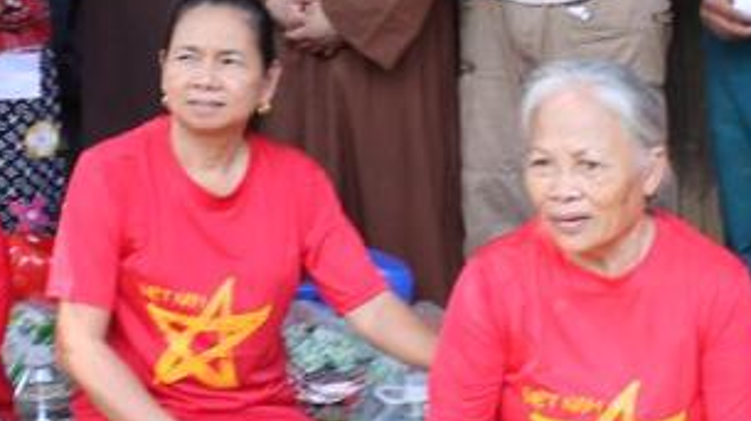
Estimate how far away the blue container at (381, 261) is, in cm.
384.4
